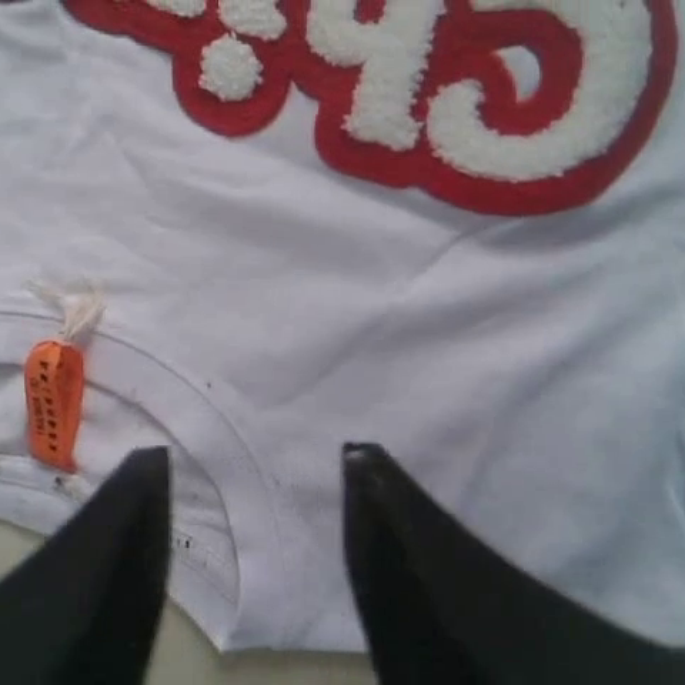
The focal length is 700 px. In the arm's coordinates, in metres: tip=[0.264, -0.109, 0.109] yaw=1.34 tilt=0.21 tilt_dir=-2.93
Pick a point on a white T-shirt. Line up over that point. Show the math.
White T-shirt: pixel (483, 307)
Spot straight below the gripper: (285, 343)
Error right in the picture: about 0.065 m
Error up in the picture: about 0.013 m
Picture right, in the arm's axes = (cos(yaw), sin(yaw)) = (cos(1.34), sin(1.34)) = (0.229, 0.973)
Picture up, in the arm's axes = (-sin(yaw), cos(yaw)) = (-0.973, 0.229)
Move = error right * picture right + error up * picture up = 0.065 * (0.229, 0.973) + 0.013 * (-0.973, 0.229) = (0.002, 0.066) m
Target = tip + move = (0.264, -0.109) + (0.002, 0.066) = (0.266, -0.043) m
Distance to move = sqrt(0.002^2 + 0.066^2) = 0.066 m
Lined up before moving (within 0.02 m)? 0.066 >= 0.02, so no
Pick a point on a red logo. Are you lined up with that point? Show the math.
Red logo: pixel (423, 107)
Spot straight below the gripper: (285, 343)
Error right in the picture: about 0.044 m
Error up in the picture: about 0.077 m
Picture right, in the arm's axes = (cos(yaw), sin(yaw)) = (cos(1.34), sin(1.34)) = (0.229, 0.973)
Picture up, in the arm's axes = (-sin(yaw), cos(yaw)) = (-0.973, 0.229)
Move = error right * picture right + error up * picture up = 0.044 * (0.229, 0.973) + 0.077 * (-0.973, 0.229) = (-0.065, 0.060) m
Target = tip + move = (0.264, -0.109) + (-0.065, 0.060) = (0.199, -0.049) m
Distance to move = sqrt((-0.065)^2 + 0.060^2) = 0.088 m
Lined up (within 0.02 m)? 0.088 >= 0.02, so no
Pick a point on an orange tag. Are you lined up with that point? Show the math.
Orange tag: pixel (54, 367)
Spot straight below the gripper: (285, 343)
Error right in the picture: about -0.077 m
Error up in the picture: about -0.007 m
Picture right, in the arm's axes = (cos(yaw), sin(yaw)) = (cos(1.34), sin(1.34)) = (0.229, 0.973)
Picture up, in the arm's axes = (-sin(yaw), cos(yaw)) = (-0.973, 0.229)
Move = error right * picture right + error up * picture up = -0.077 * (0.229, 0.973) + (-0.007) * (-0.973, 0.229) = (-0.011, -0.077) m
Target = tip + move = (0.264, -0.109) + (-0.011, -0.077) = (0.253, -0.186) m
Distance to move = sqrt((-0.011)^2 + (-0.077)^2) = 0.078 m
Lined up (within 0.02 m)? 0.078 >= 0.02, so no
